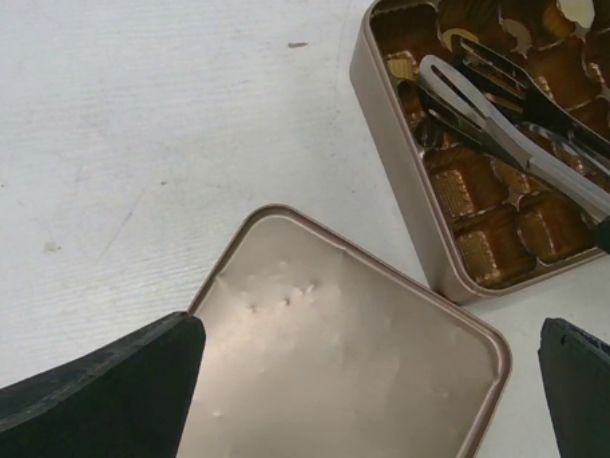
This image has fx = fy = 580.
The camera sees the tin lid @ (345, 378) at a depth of 34 centimetres.
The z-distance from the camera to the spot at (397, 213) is 37 centimetres.
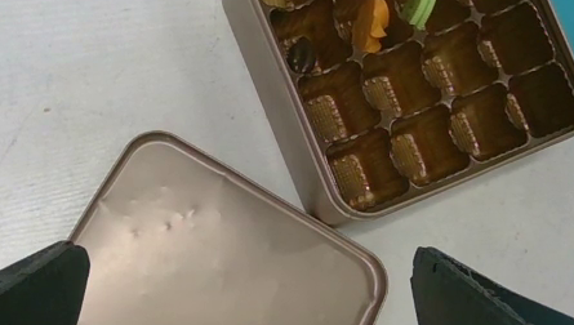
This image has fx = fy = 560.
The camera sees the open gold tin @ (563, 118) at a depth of 37 centimetres.
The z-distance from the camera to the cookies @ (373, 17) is 35 centimetres.
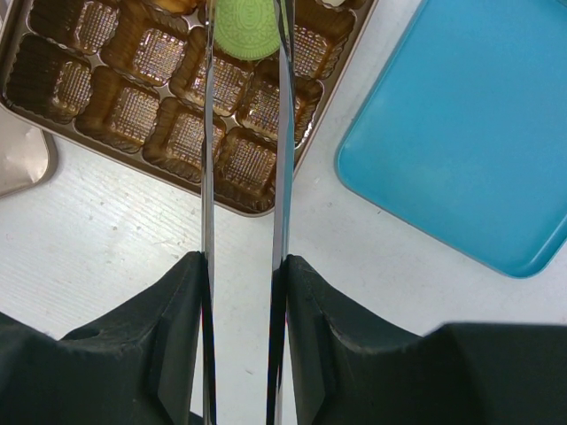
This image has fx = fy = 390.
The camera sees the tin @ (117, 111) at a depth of 25 centimetres.
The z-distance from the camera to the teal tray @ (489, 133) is 29 centimetres.
